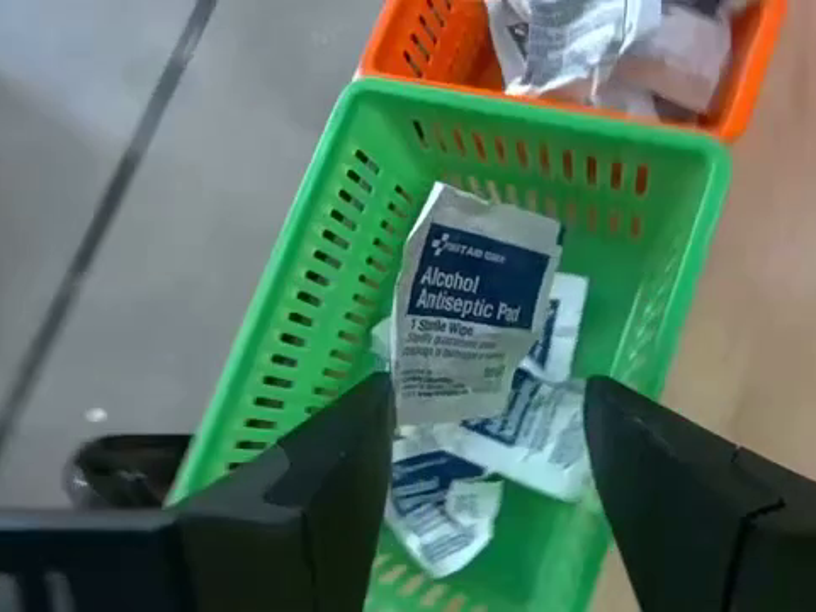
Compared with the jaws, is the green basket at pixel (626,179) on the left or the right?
right

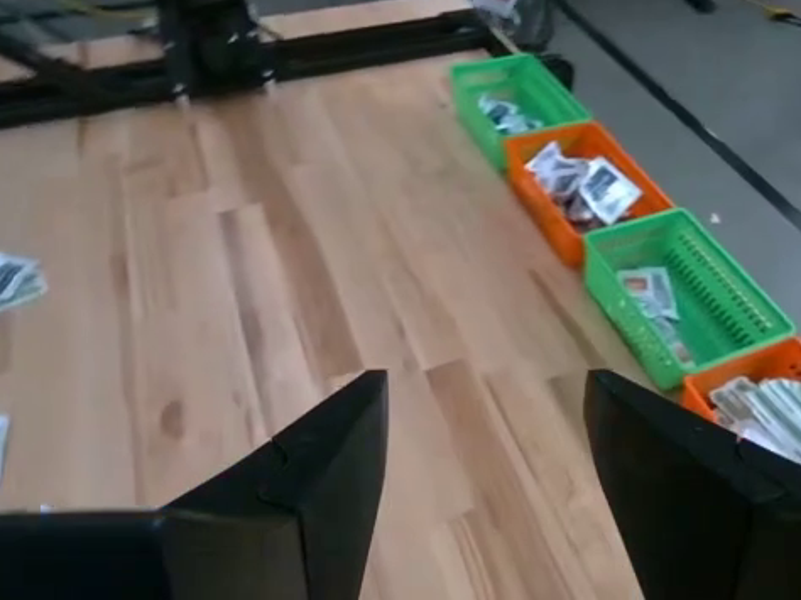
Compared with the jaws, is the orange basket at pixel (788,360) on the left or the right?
right

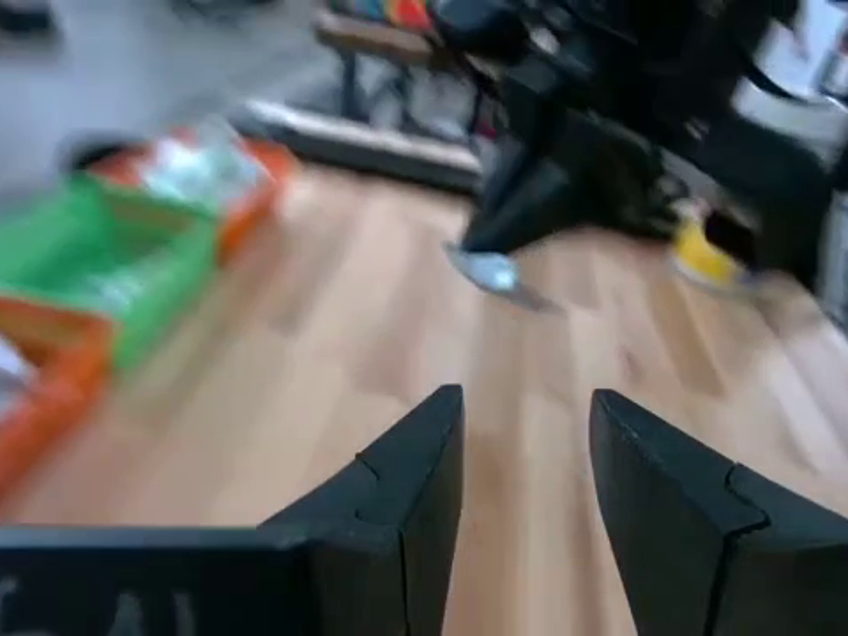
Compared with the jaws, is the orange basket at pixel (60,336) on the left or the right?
left

